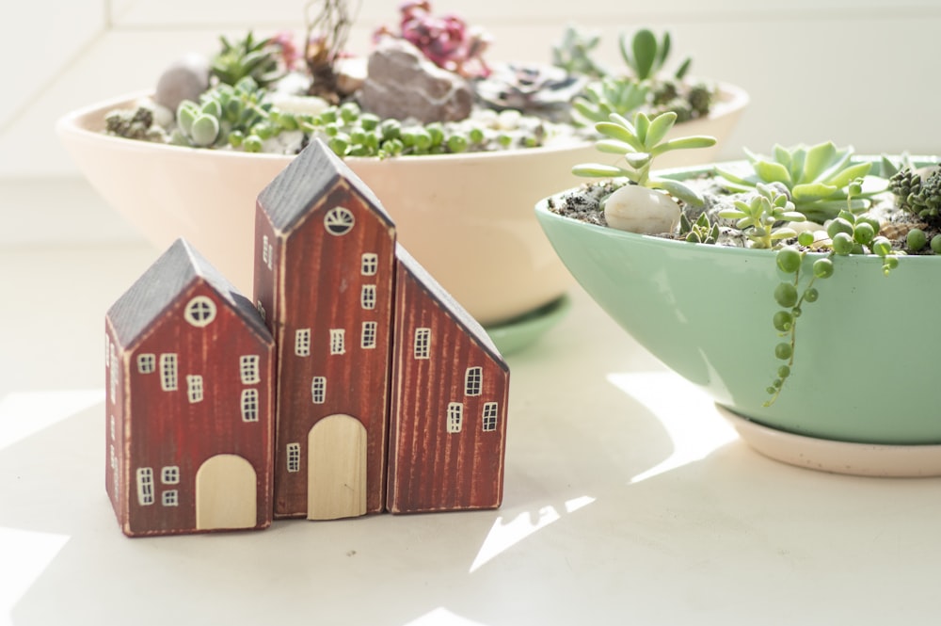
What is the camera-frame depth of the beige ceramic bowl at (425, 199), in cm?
84.2
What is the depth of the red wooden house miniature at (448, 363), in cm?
71.5
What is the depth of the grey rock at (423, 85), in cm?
90.0
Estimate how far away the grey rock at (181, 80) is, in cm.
91.3
